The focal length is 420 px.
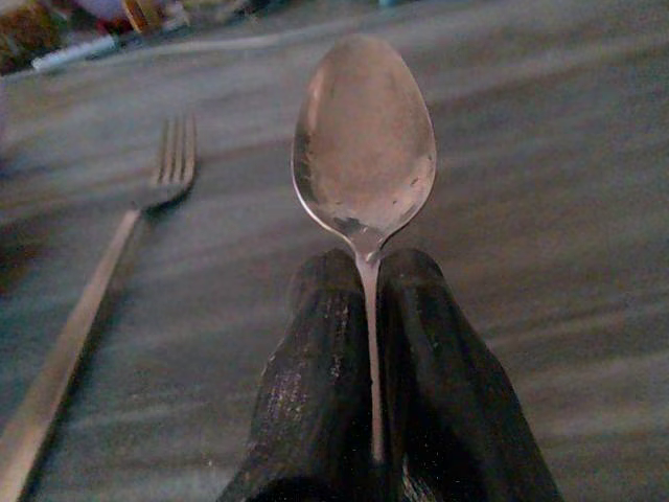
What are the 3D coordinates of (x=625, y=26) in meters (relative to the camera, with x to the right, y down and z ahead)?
(0.142, -0.107, 0.207)

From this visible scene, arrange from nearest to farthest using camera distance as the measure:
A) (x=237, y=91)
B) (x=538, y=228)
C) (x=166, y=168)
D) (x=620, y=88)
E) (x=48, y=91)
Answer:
(x=538, y=228)
(x=620, y=88)
(x=166, y=168)
(x=237, y=91)
(x=48, y=91)

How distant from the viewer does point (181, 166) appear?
202mm

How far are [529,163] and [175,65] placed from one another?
0.929ft

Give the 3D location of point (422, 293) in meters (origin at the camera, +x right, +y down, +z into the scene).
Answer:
(0.015, 0.008, 0.074)

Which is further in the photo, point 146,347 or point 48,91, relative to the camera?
point 48,91

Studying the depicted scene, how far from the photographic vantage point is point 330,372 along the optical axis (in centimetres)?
6.1

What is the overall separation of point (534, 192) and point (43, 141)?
0.932 ft

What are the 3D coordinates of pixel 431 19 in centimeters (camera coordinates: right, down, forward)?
(6.2, -14.5, 27.1)

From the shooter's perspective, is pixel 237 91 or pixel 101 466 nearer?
pixel 101 466

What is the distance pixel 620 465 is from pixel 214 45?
36.0cm

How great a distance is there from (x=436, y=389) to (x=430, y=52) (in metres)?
0.221

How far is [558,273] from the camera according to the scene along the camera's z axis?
0.382 ft

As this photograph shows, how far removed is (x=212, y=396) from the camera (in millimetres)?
112

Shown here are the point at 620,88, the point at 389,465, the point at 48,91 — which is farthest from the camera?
the point at 48,91

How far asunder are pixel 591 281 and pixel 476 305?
0.031 m

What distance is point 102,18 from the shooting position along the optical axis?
17.39 inches

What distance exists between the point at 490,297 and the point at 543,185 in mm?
51

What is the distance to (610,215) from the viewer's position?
126 mm

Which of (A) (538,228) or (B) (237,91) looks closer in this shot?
(A) (538,228)

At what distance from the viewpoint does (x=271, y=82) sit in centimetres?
25.6

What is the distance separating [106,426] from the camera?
11.3 cm

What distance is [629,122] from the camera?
155 mm
